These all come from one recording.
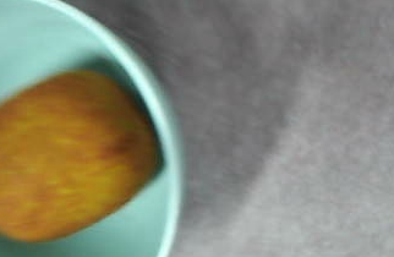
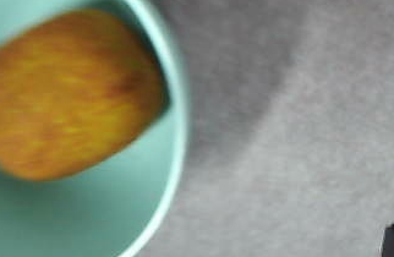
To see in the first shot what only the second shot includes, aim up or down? Down.
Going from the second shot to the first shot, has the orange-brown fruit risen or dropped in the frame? Dropped.
